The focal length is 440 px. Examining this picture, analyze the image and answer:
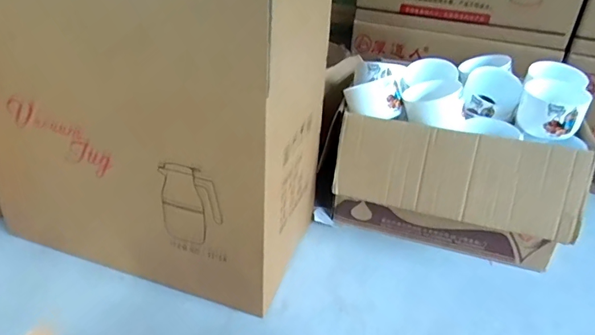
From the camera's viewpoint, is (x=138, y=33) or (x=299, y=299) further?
(x=299, y=299)

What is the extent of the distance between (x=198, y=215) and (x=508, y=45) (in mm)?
1206

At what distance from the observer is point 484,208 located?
108.8 cm

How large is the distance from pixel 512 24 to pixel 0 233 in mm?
1679

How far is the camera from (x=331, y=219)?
1.339 meters

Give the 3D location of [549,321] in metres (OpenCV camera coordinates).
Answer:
(0.605, 0.371, 1.096)

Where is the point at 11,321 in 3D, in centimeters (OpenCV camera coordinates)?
(-66.6, 35.7, 100.8)

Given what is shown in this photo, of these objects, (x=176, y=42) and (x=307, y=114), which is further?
(x=307, y=114)

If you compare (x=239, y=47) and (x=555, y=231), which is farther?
(x=555, y=231)

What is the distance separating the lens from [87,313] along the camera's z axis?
3.441 ft

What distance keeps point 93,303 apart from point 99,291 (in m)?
0.033

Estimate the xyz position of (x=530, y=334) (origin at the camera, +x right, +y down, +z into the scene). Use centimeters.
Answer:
(54.2, 38.8, 106.0)

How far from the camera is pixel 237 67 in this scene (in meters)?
0.874

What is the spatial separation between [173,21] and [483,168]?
2.552 ft

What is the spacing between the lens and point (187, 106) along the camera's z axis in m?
0.943

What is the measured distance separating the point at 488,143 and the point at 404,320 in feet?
1.501

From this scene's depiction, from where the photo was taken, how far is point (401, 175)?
1.116 m

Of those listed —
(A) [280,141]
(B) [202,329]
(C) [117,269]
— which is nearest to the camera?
(A) [280,141]

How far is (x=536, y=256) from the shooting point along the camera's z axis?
1.200m

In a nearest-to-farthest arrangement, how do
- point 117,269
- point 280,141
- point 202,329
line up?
point 280,141, point 202,329, point 117,269

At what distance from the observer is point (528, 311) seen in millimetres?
1116

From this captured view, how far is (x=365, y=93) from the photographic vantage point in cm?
115.0

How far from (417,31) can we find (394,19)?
0.092 m
